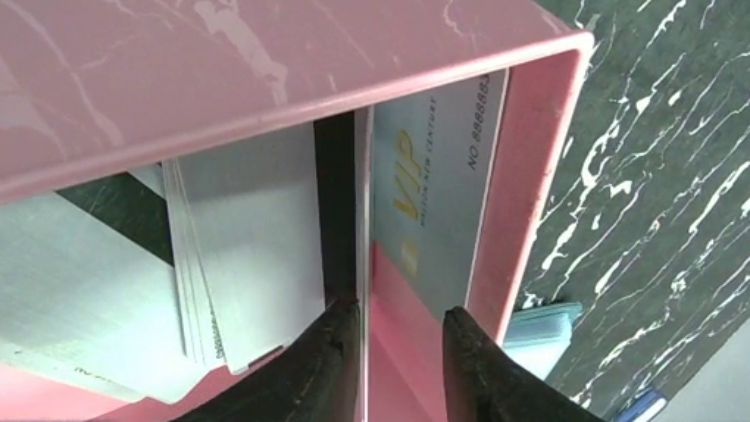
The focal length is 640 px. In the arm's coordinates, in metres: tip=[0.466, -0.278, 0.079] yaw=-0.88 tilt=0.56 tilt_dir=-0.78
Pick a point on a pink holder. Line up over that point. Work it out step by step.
Pink holder: pixel (18, 68)
Going straight down, the gripper lands at: (318, 209)
Gap right in the picture: about -0.050 m
Gap up in the picture: about 0.075 m
Picture right, in the arm's axes = (cos(yaw), sin(yaw)) = (cos(-0.88), sin(-0.88)) = (0.637, -0.771)
Picture up, in the arm's axes = (-sin(yaw), cos(yaw)) = (0.771, 0.637)
Move = gap right * picture right + gap up * picture up = -0.050 * (0.637, -0.771) + 0.075 * (0.771, 0.637) = (0.026, 0.086) m
New position = tip + move = (0.466, -0.278) + (0.026, 0.086) = (0.492, -0.192) m
Distance to move = sqrt(0.026^2 + 0.086^2) = 0.090 m
Lined up before moving (within 0.02 m)? 0.090 >= 0.02, so no
